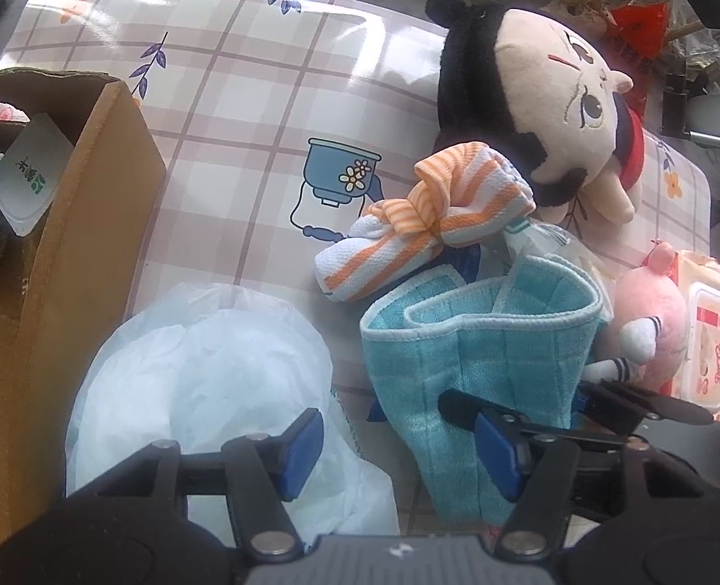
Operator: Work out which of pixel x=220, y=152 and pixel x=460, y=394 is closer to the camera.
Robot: That would be pixel x=460, y=394.
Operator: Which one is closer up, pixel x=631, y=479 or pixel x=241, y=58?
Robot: Pixel x=631, y=479 is nearer.
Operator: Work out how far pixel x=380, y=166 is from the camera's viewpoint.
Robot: 0.301 m, roughly.
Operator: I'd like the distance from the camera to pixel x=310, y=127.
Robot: 0.295 m.
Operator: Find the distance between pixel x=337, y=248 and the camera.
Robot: Depth: 0.257 m.
